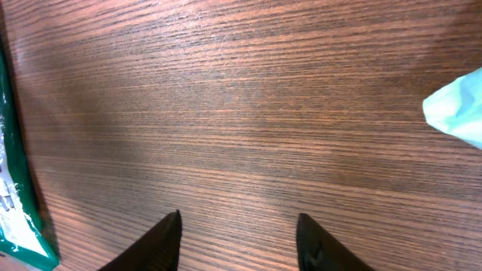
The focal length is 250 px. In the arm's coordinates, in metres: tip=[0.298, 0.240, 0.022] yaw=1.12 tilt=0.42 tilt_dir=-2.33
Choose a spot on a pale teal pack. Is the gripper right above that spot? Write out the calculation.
Pale teal pack: pixel (453, 106)
Spot straight below the gripper: (264, 185)
Offset right in the image: about 0.061 m
Offset up in the image: about 0.048 m
Image right, in the arm's axes = (cos(yaw), sin(yaw)) = (cos(1.12), sin(1.12)) = (0.436, 0.900)
Image up, in the arm's axes = (-sin(yaw), cos(yaw)) = (-0.900, 0.436)
Move = offset right * image right + offset up * image up = 0.061 * (0.436, 0.900) + 0.048 * (-0.900, 0.436) = (-0.017, 0.076) m
Goal = tip + move = (0.298, 0.240) + (-0.017, 0.076) = (0.281, 0.316) m
Distance to move = sqrt((-0.017)^2 + 0.076^2) = 0.078 m
Lined up (within 0.02 m)? 0.078 >= 0.02, so no
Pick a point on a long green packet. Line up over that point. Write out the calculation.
Long green packet: pixel (24, 244)
Spot straight below the gripper: (264, 185)
Offset right in the image: about -0.248 m
Offset up in the image: about -0.120 m
Image right, in the arm's axes = (cos(yaw), sin(yaw)) = (cos(1.12), sin(1.12)) = (0.436, 0.900)
Image up, in the arm's axes = (-sin(yaw), cos(yaw)) = (-0.900, 0.436)
Move = offset right * image right + offset up * image up = -0.248 * (0.436, 0.900) + (-0.120) * (-0.900, 0.436) = (0.000, -0.276) m
Goal = tip + move = (0.298, 0.240) + (0.000, -0.276) = (0.298, -0.036) m
Distance to move = sqrt(0.000^2 + (-0.276)^2) = 0.276 m
Lined up before the move (within 0.02 m)? 0.276 >= 0.02, so no
